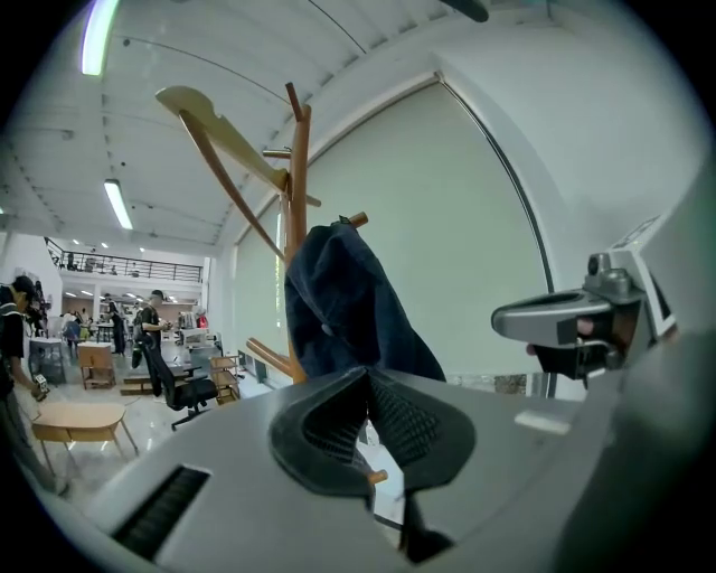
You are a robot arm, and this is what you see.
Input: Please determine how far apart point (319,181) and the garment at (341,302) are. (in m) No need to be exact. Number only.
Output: 1.4
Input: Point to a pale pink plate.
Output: Not found.
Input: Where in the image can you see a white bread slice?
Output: White bread slice not found.
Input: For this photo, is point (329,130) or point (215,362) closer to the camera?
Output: point (329,130)
